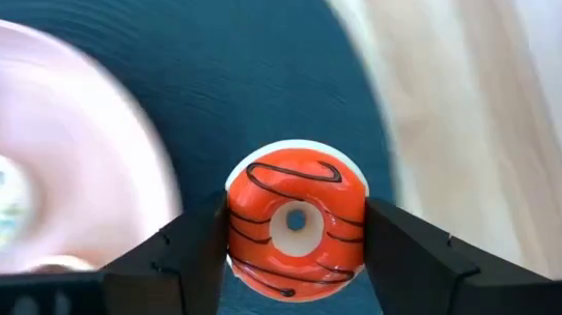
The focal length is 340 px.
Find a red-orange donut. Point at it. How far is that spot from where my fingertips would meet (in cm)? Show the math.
Where the fingertips would meet: at (297, 207), depth ≈ 11.0 cm
Red-orange donut: at (297, 264), depth ≈ 9.3 cm
Forward = object depth − fingertip depth = 9.3 − 11.0 = -1.7 cm
Right of the fingertips ≈ -0.2 cm
Down from the fingertips ≈ 1.3 cm
Distance = √(forward² + right² + down²) = √((-1.7)² + (-0.2)² + 1.3²) = 2.1 cm
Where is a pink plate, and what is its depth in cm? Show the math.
Pixel: (52, 114)
Edges: (55, 38), (55, 255)
Span in pixels = 255 − 38 = 217 px
Actual span ≈ 10.5 cm
Depth = focal length × actual span ÷ span in pixels = 340 × 10.5 ÷ 217 = 16.5 cm
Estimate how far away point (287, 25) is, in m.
0.167
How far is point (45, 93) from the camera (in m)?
0.164
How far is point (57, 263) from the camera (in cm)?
15.8
